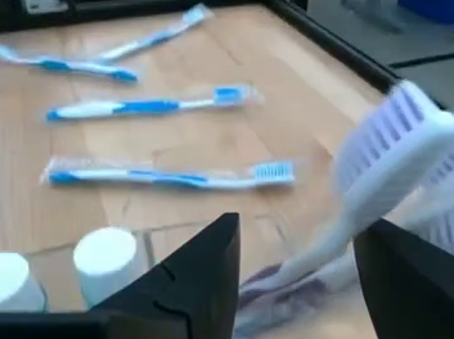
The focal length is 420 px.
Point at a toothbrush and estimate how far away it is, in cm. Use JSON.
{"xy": [230, 96], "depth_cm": 41.4}
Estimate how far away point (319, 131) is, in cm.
38.3
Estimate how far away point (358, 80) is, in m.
0.465
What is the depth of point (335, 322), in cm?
23.5
